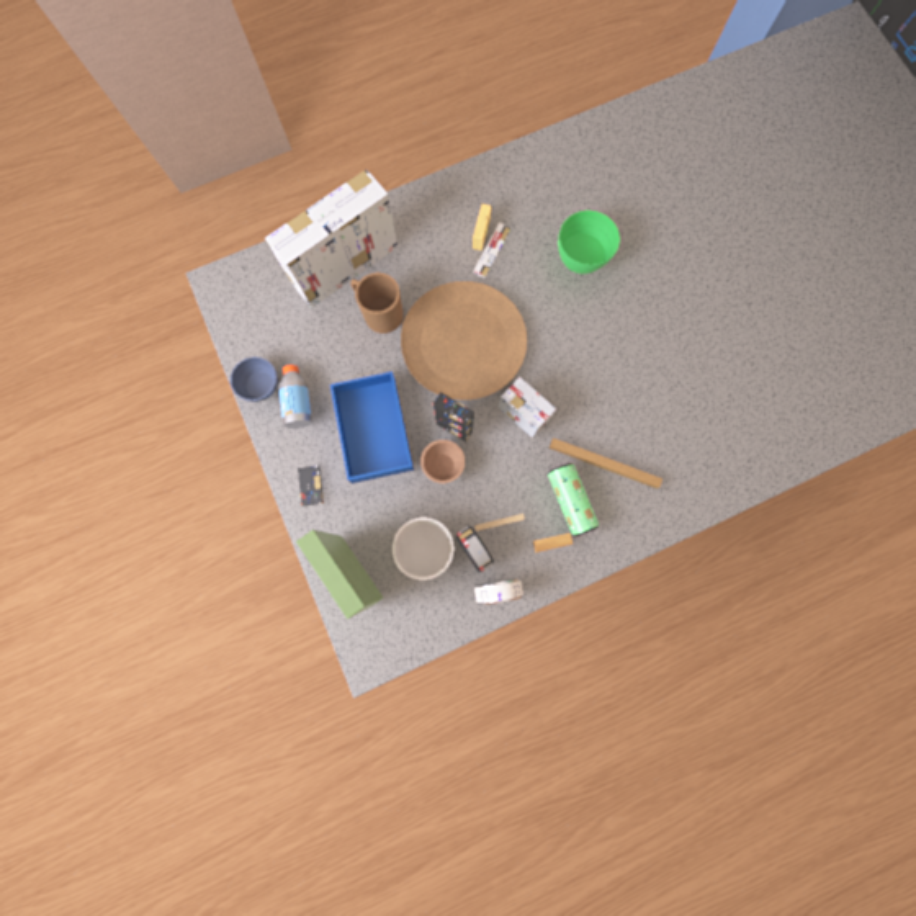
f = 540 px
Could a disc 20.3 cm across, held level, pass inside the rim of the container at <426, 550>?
no
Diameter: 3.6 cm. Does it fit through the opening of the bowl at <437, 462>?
yes
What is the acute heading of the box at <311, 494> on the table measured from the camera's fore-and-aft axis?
8 degrees
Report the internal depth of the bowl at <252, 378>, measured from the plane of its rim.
3.9 cm
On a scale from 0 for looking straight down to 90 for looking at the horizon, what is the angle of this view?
11 degrees
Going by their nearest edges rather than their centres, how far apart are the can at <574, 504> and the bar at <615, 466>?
2.0 cm
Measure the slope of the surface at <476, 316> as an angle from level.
0 degrees
